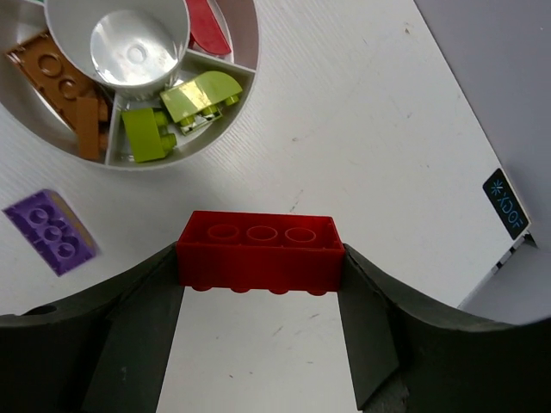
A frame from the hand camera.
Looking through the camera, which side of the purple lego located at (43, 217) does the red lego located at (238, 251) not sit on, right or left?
Left
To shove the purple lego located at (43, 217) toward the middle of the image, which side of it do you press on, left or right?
Left
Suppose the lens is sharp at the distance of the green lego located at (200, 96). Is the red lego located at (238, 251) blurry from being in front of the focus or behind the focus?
In front of the focus
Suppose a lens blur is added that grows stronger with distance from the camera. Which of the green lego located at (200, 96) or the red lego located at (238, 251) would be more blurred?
The green lego
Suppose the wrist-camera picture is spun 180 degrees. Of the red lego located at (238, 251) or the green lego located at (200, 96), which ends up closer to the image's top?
The red lego
